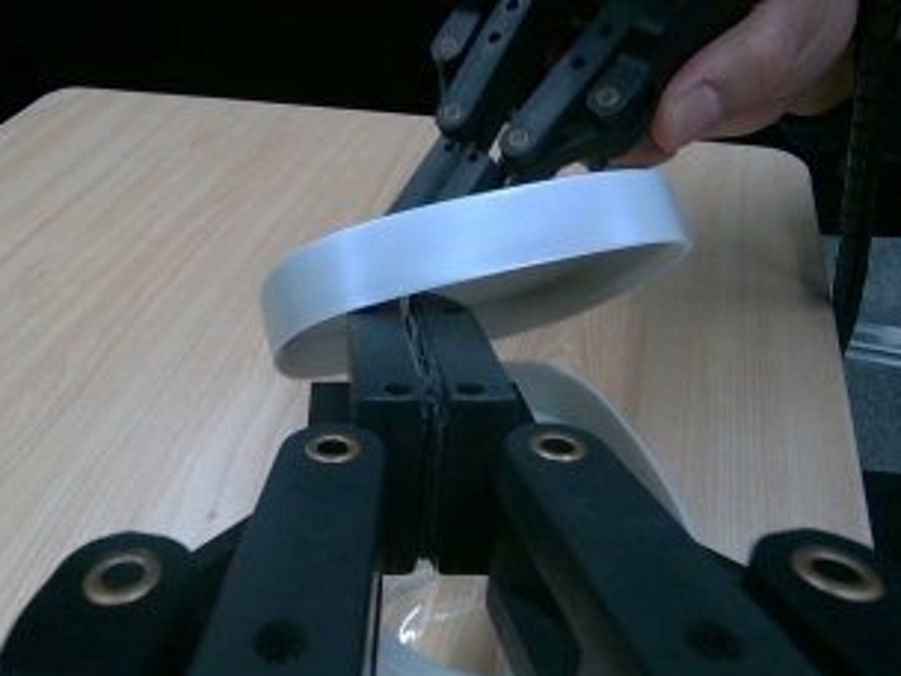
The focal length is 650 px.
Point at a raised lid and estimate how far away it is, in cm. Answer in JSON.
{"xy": [502, 247], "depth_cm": 10.7}
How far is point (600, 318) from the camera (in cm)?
32.1
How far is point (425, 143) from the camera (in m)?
0.458
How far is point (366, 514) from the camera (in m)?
0.066
